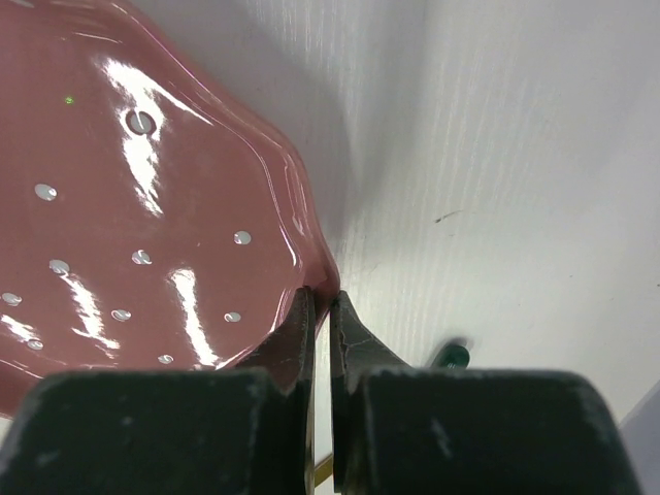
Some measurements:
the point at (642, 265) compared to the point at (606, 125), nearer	the point at (606, 125)
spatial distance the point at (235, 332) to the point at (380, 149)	10.4 cm
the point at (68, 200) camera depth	13.9 cm
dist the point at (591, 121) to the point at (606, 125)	0.6 cm
